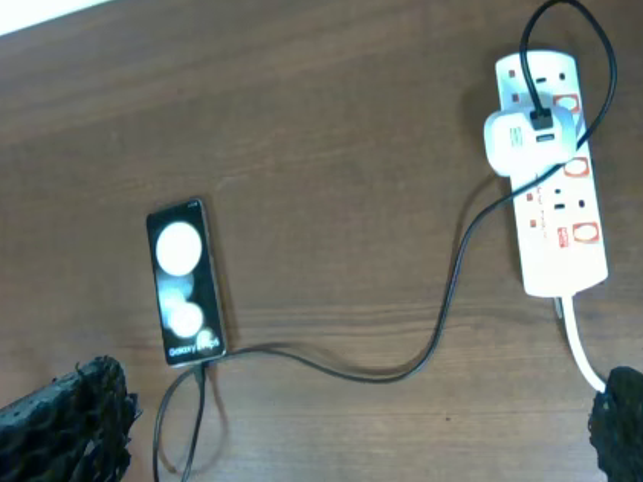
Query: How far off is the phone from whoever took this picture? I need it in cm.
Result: 51 cm
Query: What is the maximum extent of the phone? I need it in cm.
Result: 16 cm
